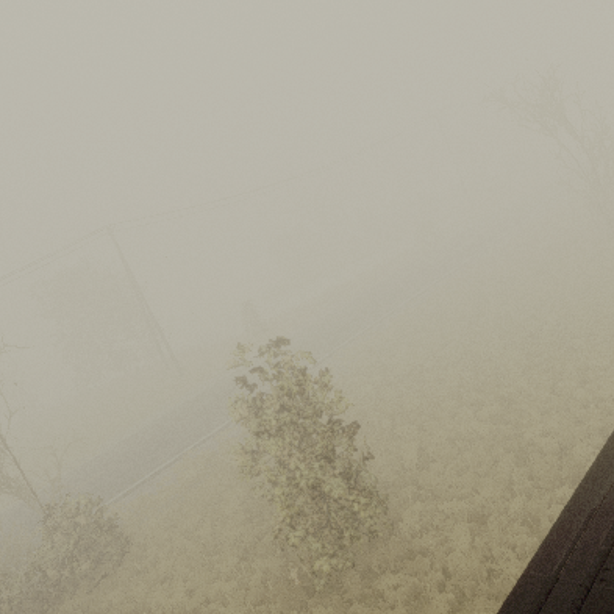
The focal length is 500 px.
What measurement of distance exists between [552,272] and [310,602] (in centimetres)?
2136

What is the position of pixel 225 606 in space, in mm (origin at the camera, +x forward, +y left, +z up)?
(12737, 2081, -7689)

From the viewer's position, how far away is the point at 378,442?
16590 millimetres

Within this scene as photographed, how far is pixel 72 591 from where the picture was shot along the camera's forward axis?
51.0 feet

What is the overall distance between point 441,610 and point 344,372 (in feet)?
50.9

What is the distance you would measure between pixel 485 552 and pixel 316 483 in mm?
4121

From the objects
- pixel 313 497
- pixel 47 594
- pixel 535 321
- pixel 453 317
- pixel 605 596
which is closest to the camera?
pixel 605 596

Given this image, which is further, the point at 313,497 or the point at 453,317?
the point at 453,317

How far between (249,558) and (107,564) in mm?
5635

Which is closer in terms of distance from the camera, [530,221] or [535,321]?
[535,321]

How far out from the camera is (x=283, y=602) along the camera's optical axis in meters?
11.5

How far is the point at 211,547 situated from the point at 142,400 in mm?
21172

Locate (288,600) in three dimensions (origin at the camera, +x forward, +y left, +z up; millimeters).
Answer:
(11569, 436, -6827)

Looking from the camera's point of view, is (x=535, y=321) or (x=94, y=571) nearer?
(x=94, y=571)

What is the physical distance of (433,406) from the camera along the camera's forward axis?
18.4 metres

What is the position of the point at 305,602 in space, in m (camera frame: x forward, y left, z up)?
(11.84, 0.04, -7.02)

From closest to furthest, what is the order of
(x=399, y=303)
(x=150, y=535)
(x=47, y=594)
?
(x=47, y=594), (x=150, y=535), (x=399, y=303)

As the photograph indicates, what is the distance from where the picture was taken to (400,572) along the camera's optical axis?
36.2 ft

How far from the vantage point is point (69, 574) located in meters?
14.7
